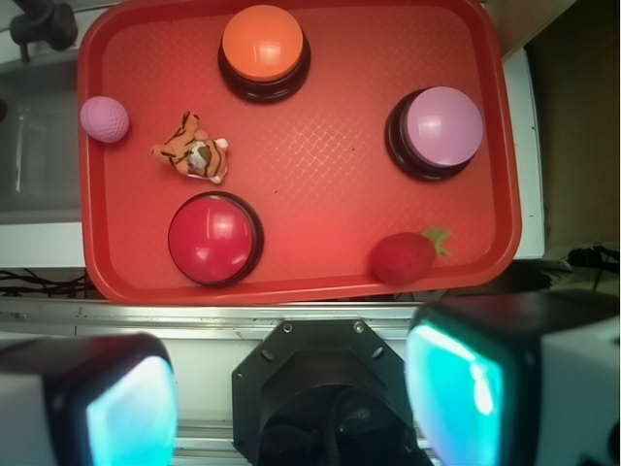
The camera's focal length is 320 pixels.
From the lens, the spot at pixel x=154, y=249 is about 30 cm away.
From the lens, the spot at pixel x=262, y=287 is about 29 cm away.
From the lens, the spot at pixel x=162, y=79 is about 30 cm away.
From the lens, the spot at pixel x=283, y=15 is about 27 cm away.
